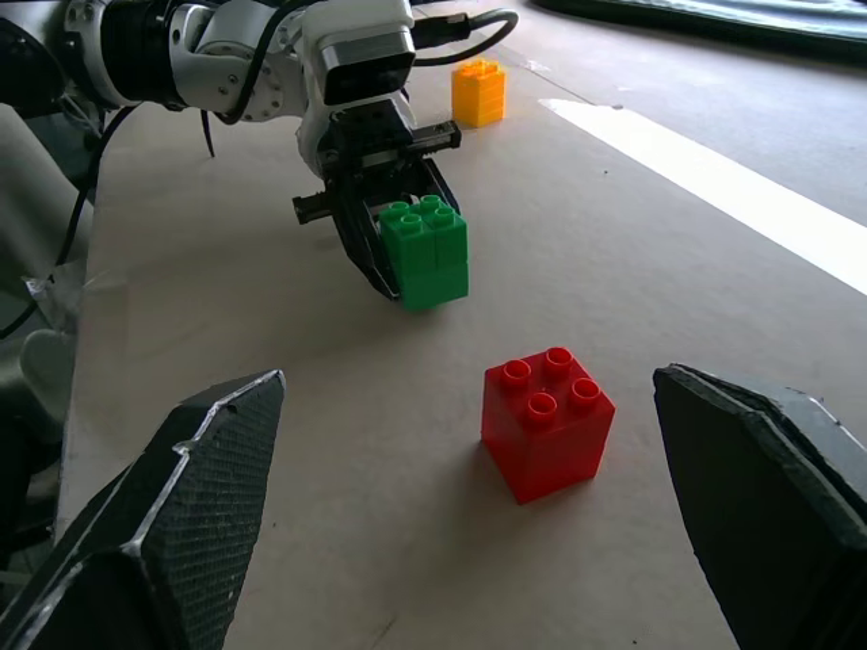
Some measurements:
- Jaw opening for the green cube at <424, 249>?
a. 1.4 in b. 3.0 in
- a.
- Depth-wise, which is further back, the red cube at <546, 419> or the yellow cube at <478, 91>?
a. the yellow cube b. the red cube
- a.
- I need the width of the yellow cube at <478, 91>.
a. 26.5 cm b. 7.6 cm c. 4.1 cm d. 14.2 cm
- c.
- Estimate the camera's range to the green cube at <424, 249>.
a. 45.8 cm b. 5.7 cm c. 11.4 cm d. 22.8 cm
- d.
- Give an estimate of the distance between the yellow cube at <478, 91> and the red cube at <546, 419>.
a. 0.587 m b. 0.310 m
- b.
